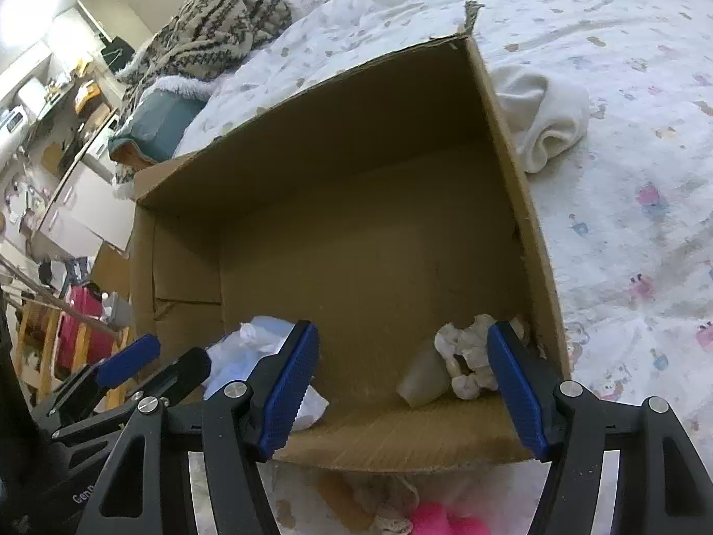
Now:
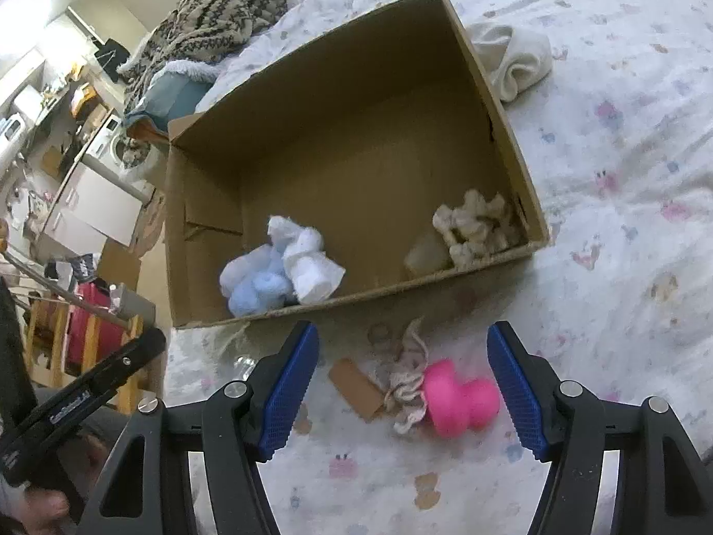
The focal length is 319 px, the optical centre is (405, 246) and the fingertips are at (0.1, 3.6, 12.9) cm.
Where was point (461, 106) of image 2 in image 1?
[480, 184]
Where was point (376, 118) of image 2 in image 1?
[374, 186]
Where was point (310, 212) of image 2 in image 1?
[294, 297]
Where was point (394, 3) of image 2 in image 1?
[404, 49]
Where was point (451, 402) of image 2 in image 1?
out of view
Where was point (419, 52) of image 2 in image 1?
[432, 112]
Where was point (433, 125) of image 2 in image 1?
[443, 206]
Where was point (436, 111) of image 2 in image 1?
[448, 187]
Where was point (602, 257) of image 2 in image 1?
[625, 394]
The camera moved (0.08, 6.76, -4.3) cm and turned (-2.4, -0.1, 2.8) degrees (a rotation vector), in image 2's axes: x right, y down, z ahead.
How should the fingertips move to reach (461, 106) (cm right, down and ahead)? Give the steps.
Match in image 1: (480, 184)
Lens distortion: too large to triangulate
Depth: about 25.6 cm
Right of the camera: about 4.9 cm
Down from the camera: about -12.1 cm
Offset = (right, down, depth) - fingertips = (4.9, -12.1, 25.6) - (0.1, 3.6, 12.9) = (4.8, -15.7, 12.7) cm
Is that point where the fingertips would close? no
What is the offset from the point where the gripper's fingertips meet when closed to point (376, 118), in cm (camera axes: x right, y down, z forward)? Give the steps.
Match in image 1: (374, 186)
Lens distortion: too large to triangulate
Depth: about 28.3 cm
Right of the camera: about -2.8 cm
Down from the camera: about -12.1 cm
Offset = (right, down, depth) - fingertips = (-2.8, -12.1, 28.3) - (0.1, 3.6, 12.9) = (-2.9, -15.7, 15.4) cm
Is that point where the fingertips would close? no
